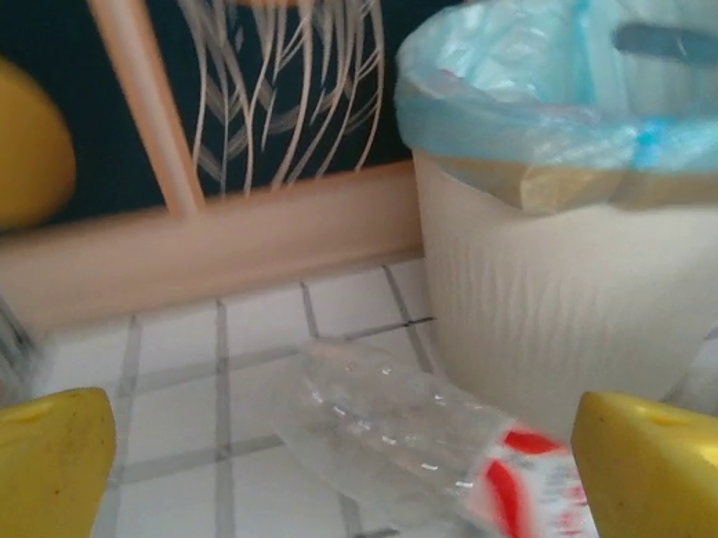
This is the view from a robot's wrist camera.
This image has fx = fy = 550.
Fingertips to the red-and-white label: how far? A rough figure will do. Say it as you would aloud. sixteen centimetres
